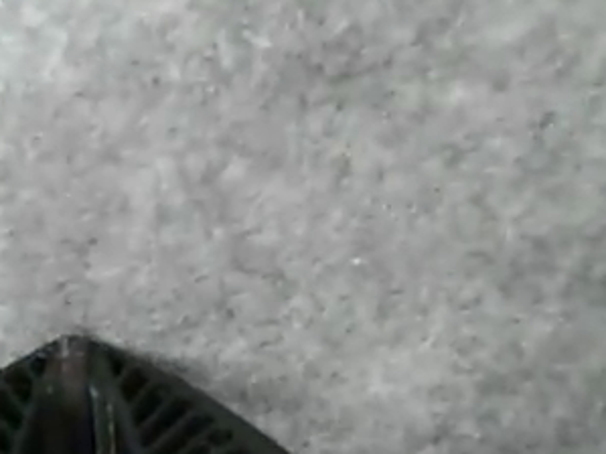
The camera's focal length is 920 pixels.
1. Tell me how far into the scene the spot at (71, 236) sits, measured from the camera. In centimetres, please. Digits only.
11.2
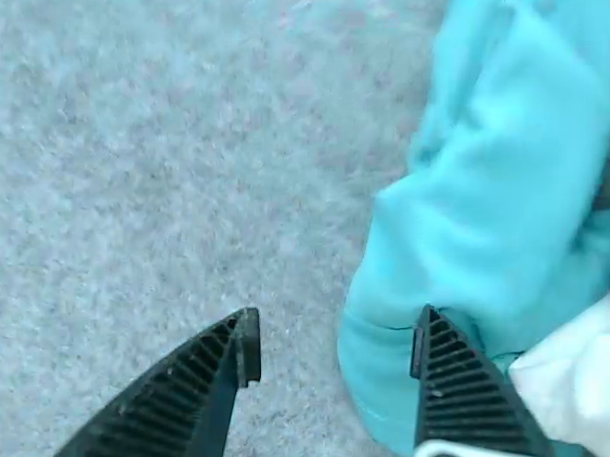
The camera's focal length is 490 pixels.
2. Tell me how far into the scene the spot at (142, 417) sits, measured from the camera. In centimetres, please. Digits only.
8.7
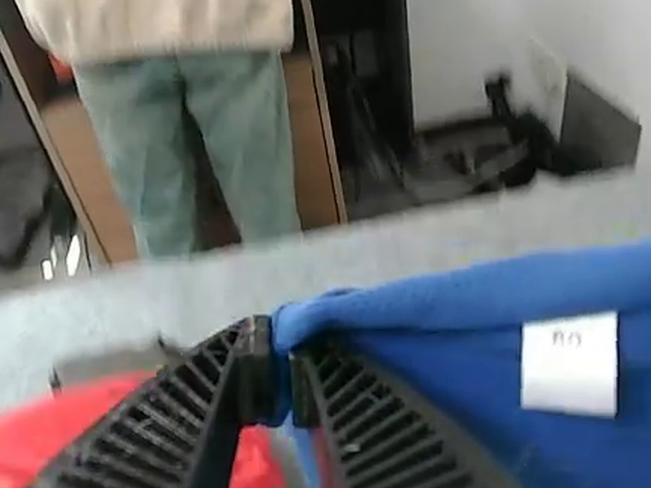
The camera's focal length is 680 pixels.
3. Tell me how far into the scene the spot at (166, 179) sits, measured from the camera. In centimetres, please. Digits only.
107.8
